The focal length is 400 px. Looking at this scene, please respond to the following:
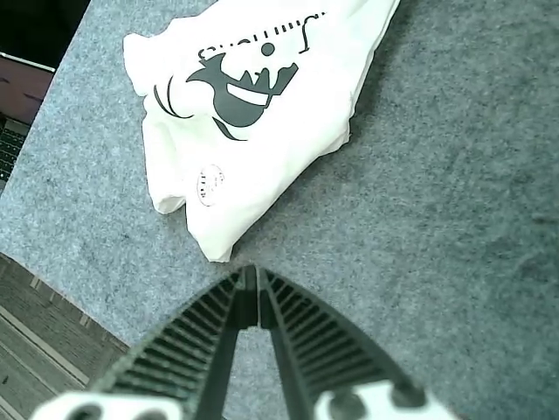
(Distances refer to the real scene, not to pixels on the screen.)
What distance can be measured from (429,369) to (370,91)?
0.546ft

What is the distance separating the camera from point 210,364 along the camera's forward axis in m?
0.091

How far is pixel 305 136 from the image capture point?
0.228 m

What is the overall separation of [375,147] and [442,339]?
0.382ft

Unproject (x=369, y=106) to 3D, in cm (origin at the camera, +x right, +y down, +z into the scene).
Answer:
(6.1, -6.2, 24.8)

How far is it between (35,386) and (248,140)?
0.713 metres

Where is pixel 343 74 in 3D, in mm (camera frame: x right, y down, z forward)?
(41, -76, 228)

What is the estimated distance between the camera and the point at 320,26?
236 mm

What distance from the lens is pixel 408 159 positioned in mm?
239

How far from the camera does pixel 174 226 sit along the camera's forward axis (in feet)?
0.892

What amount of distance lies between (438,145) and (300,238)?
3.92 inches

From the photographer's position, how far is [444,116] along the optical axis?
237 mm

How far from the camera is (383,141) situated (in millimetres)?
244

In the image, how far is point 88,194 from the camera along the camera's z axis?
29.2 centimetres
